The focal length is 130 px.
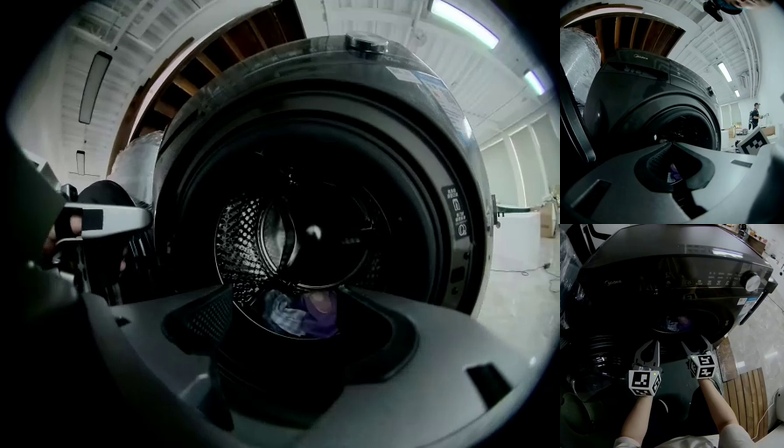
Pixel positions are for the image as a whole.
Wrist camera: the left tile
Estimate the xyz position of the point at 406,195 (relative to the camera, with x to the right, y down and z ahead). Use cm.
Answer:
(11.3, -2.5, 9.5)

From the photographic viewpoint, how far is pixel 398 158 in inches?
3.61

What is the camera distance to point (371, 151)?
0.10 meters

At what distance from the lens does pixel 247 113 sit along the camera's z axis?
139 mm

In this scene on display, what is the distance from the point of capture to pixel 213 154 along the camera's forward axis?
160mm

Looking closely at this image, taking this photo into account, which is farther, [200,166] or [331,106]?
[200,166]

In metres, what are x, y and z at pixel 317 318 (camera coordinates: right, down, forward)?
(0.067, 0.195, 0.233)

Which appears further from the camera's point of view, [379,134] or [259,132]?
[259,132]

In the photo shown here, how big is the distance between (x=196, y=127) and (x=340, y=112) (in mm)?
209

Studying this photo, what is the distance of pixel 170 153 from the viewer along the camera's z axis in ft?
0.62

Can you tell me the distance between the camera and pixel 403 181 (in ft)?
0.31

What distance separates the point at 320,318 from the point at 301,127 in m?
0.32

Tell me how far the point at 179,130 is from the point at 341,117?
0.925 ft

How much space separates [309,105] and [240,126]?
0.09 m

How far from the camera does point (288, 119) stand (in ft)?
0.41

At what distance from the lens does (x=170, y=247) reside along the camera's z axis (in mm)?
202

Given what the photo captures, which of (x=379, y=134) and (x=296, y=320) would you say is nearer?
(x=379, y=134)

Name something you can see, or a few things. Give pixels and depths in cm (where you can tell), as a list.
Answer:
- clothes (293, 313): 26.2 cm
- drum (254, 233)
